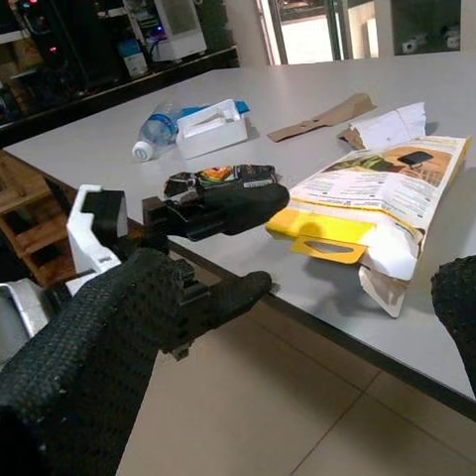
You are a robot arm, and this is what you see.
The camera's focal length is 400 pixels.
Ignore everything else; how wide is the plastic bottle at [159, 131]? I'd put it at 0.056 meters.
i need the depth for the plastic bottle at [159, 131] Roughly 0.652 meters.
